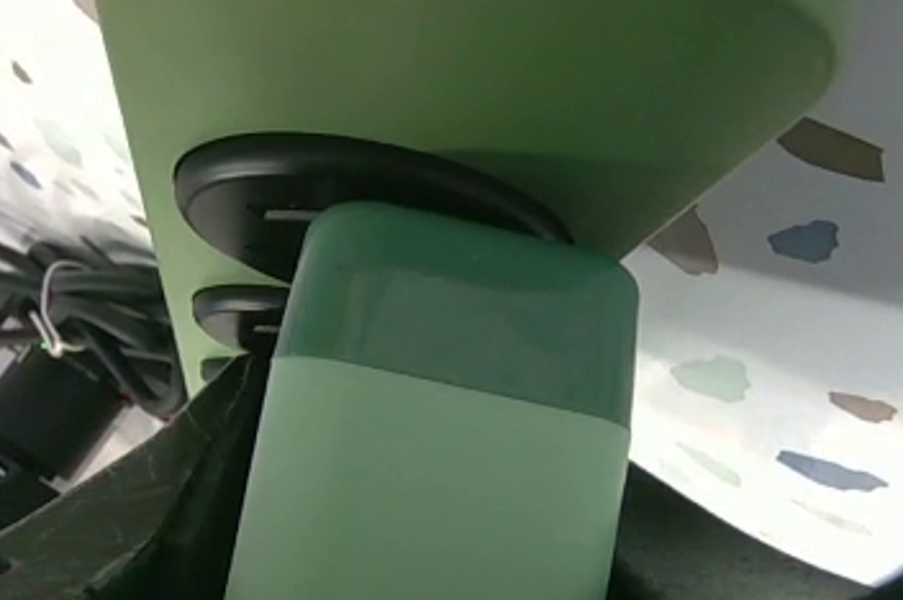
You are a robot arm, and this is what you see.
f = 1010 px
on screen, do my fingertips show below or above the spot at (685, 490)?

above

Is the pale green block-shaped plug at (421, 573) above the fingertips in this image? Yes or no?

no

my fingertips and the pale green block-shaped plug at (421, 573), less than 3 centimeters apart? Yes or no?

no

